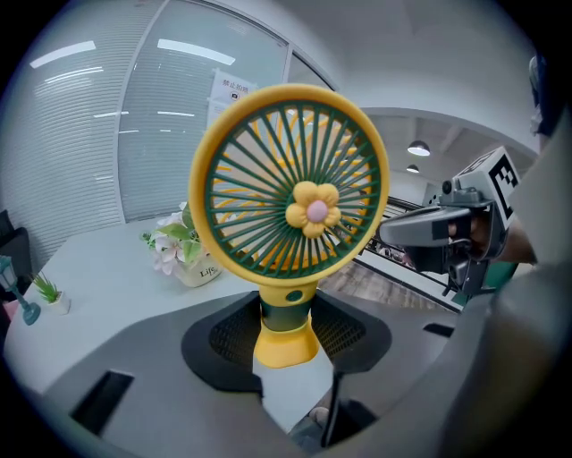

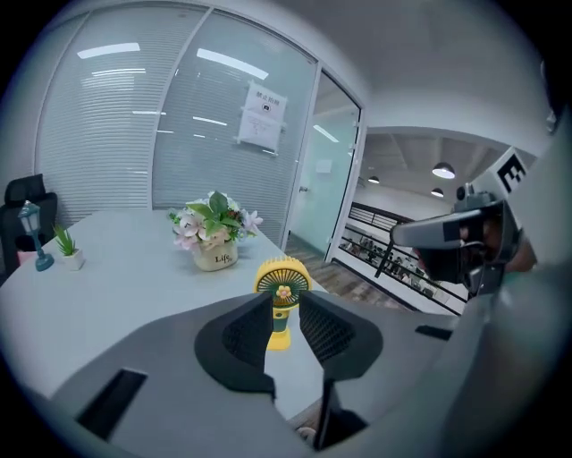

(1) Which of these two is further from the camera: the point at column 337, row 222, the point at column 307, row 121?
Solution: point at column 337, row 222
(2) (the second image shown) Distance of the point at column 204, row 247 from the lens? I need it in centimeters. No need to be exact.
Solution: 28
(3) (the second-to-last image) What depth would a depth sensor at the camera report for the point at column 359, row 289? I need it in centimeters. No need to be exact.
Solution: 134
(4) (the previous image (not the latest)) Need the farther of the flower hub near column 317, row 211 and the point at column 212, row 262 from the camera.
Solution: point at column 212, row 262
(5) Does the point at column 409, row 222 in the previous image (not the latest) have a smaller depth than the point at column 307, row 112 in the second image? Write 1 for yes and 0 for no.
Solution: 1
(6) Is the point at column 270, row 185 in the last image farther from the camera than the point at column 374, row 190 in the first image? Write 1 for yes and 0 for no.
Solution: 1
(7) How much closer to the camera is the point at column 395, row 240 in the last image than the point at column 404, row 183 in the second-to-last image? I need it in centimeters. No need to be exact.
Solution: 228
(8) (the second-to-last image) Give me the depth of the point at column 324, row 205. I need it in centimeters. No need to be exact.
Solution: 6
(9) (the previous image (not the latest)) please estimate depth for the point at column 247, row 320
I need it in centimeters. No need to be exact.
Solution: 7
